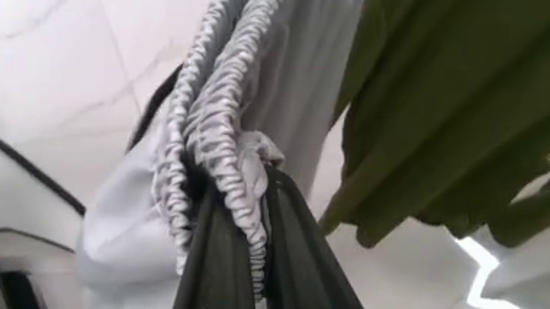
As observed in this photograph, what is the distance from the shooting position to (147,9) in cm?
152.1

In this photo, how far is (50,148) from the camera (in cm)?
114.4

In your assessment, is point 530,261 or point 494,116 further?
point 530,261

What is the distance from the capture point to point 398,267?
1.31m

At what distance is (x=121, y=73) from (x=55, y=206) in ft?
1.54

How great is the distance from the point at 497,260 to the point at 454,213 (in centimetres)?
74.4

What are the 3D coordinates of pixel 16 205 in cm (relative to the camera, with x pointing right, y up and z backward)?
(-61.7, -11.8, -103.7)

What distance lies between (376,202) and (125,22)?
3.468 ft

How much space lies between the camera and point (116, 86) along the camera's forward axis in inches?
52.25

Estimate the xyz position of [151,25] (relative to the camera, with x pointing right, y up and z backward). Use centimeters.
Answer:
(-39.9, 41.5, -149.2)

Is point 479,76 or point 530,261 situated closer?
point 479,76

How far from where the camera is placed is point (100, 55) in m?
1.36

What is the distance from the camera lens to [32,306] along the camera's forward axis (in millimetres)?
723

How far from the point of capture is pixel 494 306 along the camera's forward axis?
1.34 metres

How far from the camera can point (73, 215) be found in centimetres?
107.6

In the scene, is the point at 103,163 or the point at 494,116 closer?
the point at 494,116

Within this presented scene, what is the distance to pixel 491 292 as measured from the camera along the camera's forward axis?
134.8 centimetres

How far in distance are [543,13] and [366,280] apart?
0.90m

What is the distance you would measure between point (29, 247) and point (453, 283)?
109.6 cm

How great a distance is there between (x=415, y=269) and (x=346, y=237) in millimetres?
216

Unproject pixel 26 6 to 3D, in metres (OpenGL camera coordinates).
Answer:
(-0.745, 0.448, -1.343)
